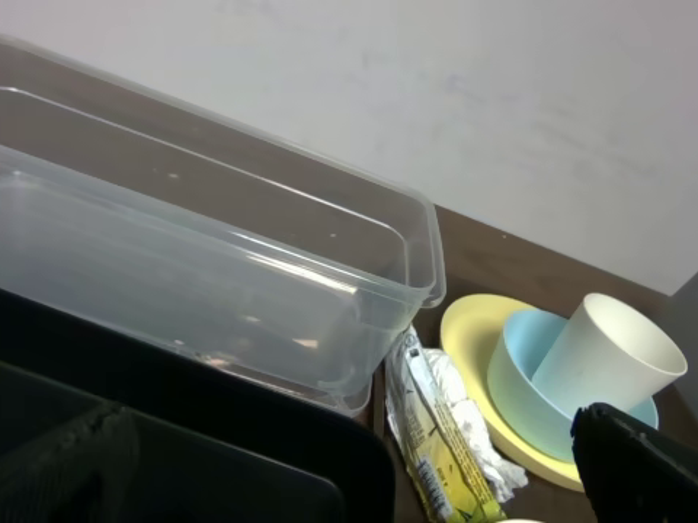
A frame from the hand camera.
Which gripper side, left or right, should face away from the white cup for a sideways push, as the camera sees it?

Left.

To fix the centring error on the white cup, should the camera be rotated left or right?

Right.

